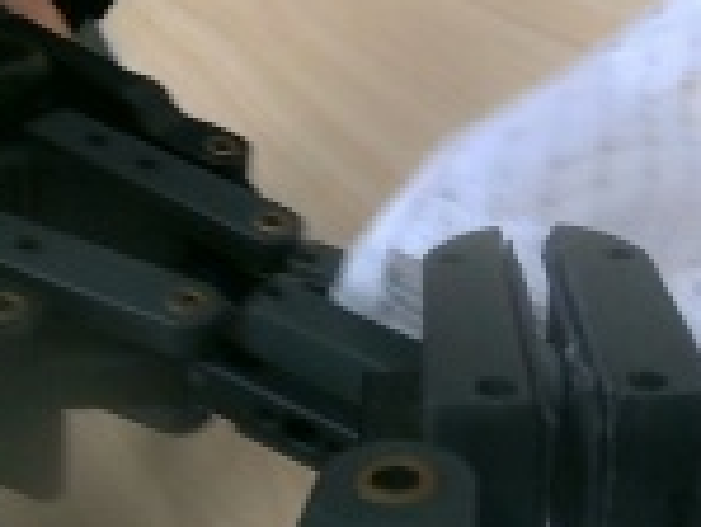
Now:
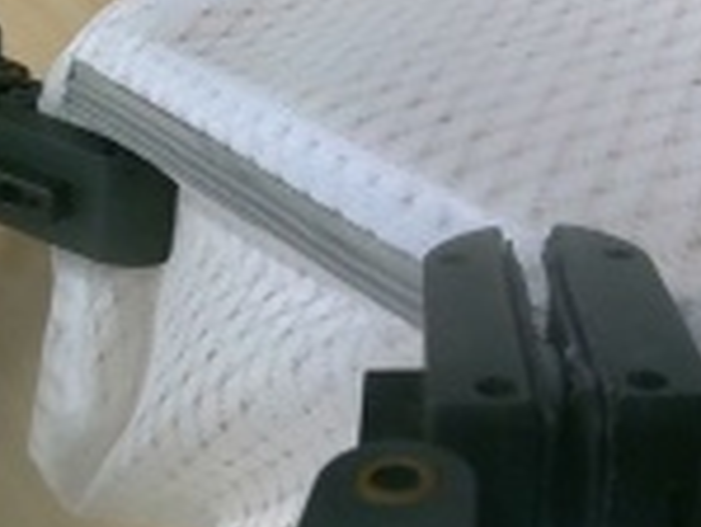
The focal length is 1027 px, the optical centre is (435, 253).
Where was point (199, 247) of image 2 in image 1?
hidden
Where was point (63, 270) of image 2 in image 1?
hidden
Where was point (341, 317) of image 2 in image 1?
out of view
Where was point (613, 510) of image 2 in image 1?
on the gripper
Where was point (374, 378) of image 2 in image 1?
on the gripper
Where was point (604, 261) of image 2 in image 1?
on the gripper
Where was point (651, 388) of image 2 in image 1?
on the gripper
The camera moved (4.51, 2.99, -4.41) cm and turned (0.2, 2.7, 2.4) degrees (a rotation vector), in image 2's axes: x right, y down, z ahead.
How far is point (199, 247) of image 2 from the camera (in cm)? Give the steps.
Same point in image 1: hidden, so can't triangulate
Depth ≈ 17.7 cm
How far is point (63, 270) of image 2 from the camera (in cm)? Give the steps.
Same point in image 1: hidden, so can't triangulate
Depth ≈ 18.4 cm
